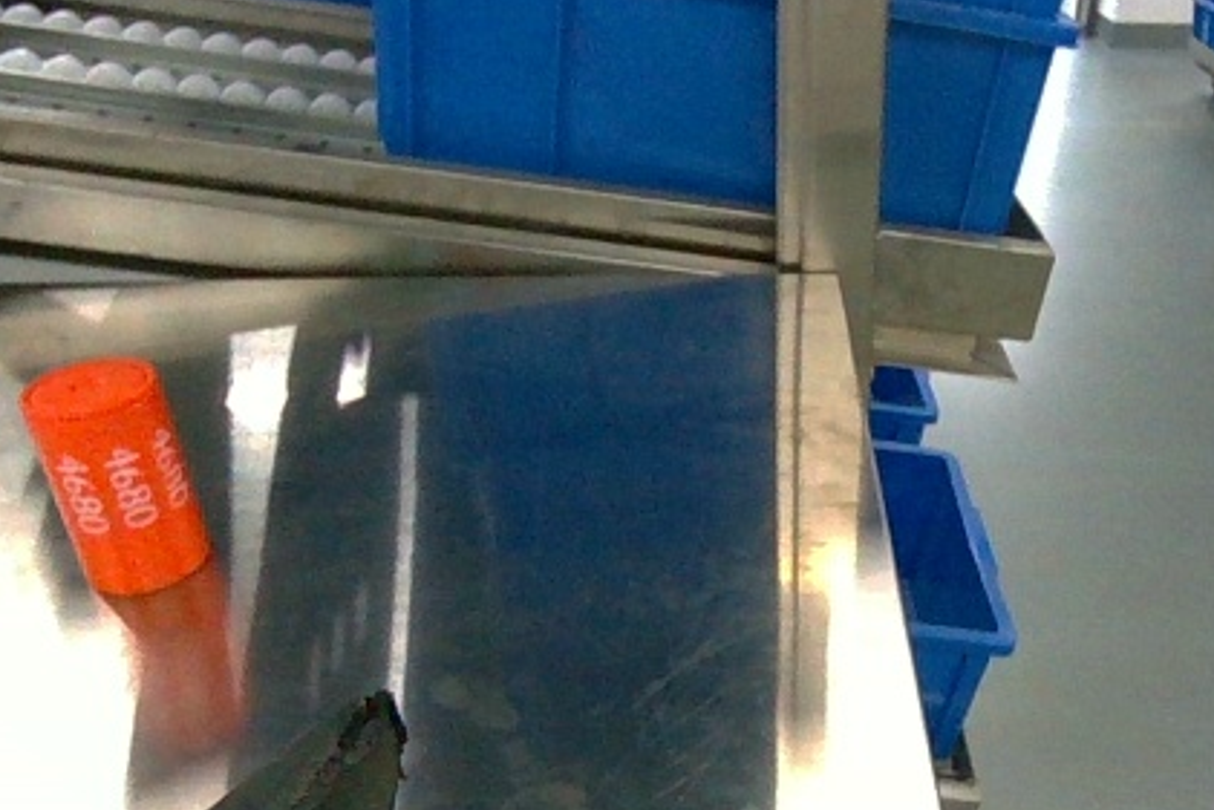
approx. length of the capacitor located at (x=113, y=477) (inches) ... 4
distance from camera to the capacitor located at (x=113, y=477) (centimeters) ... 43
